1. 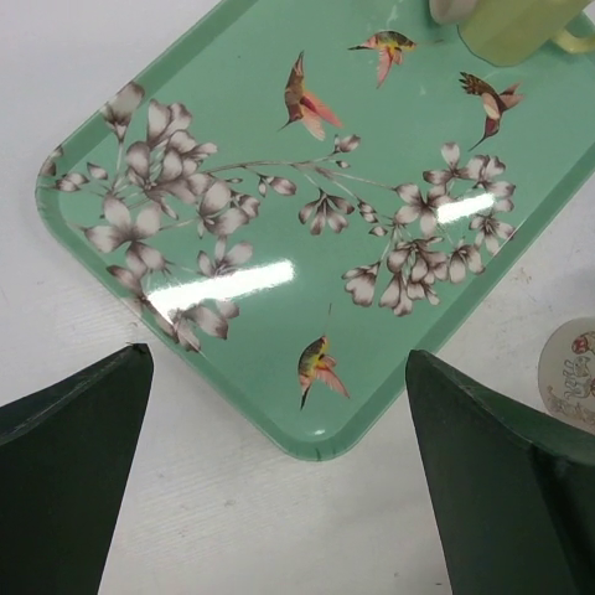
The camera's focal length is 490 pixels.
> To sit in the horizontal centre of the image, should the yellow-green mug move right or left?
Left.
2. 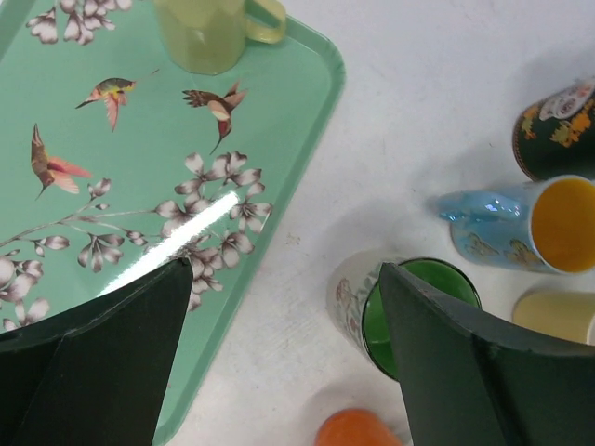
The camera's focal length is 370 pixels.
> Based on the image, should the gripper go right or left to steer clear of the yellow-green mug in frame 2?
Right.
